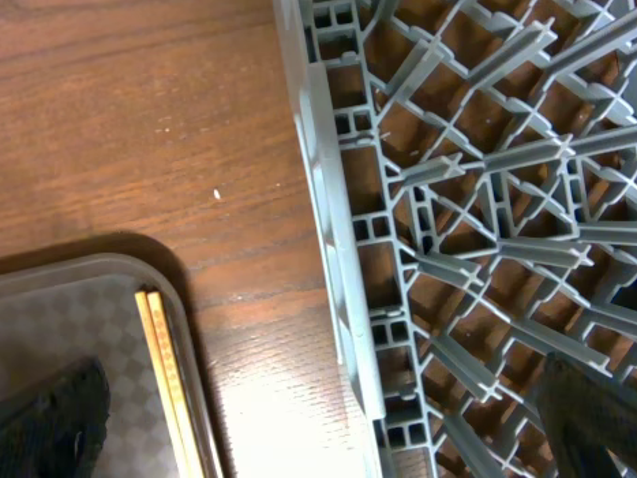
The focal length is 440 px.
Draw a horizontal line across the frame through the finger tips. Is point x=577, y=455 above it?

No

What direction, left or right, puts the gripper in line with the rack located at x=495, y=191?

Right

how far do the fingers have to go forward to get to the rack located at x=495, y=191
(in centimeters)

20 centimeters

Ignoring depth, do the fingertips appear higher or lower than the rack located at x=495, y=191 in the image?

Lower

